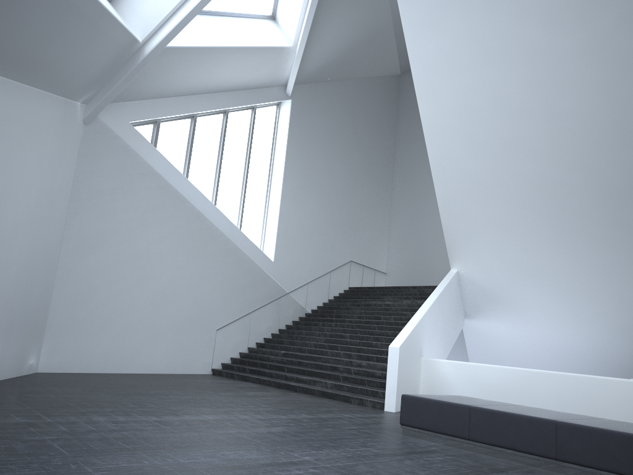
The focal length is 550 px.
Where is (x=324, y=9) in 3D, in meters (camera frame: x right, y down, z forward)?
(0.22, -6.39, 15.38)

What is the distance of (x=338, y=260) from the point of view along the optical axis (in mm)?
21995

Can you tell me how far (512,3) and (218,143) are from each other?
10.0 metres

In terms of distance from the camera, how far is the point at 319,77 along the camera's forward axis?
20485 mm

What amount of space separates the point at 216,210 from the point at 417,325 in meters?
7.09

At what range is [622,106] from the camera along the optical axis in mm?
9499

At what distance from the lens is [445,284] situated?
49.4 feet

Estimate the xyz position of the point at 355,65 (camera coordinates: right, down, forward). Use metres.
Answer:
(1.56, -6.84, 21.85)

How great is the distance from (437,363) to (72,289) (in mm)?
8332

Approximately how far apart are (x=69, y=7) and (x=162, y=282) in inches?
307

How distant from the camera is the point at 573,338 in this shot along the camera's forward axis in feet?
48.1

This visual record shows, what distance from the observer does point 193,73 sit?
47.0 feet

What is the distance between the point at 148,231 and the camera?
1406 centimetres

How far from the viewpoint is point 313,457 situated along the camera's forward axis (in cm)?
576

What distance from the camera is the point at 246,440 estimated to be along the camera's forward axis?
6360mm

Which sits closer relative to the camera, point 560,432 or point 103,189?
point 560,432

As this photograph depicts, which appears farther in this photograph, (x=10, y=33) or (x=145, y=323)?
(x=145, y=323)

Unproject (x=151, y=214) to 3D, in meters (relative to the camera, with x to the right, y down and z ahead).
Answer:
(-4.27, -0.60, 14.15)

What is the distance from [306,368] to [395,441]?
6944 mm

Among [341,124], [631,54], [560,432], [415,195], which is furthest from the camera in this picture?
[415,195]

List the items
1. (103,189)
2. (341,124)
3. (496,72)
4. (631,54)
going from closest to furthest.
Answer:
(631,54), (496,72), (103,189), (341,124)

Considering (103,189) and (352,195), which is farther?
(352,195)

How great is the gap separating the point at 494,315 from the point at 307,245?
705 centimetres
